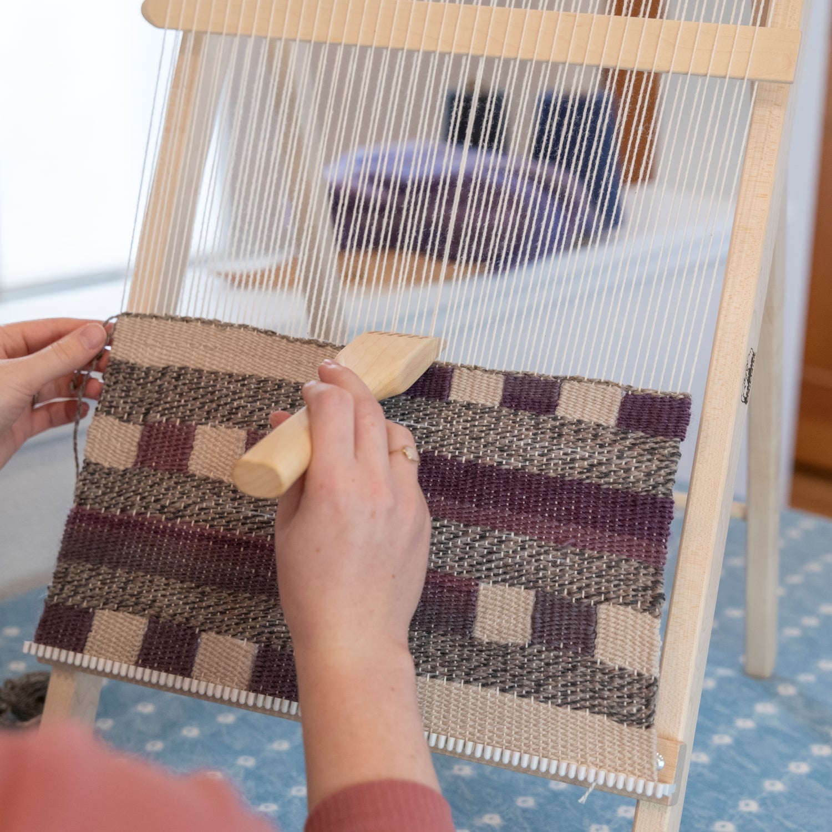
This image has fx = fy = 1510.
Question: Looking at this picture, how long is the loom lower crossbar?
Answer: 15.7 inches.

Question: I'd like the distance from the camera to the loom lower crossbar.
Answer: 36.0 inches.

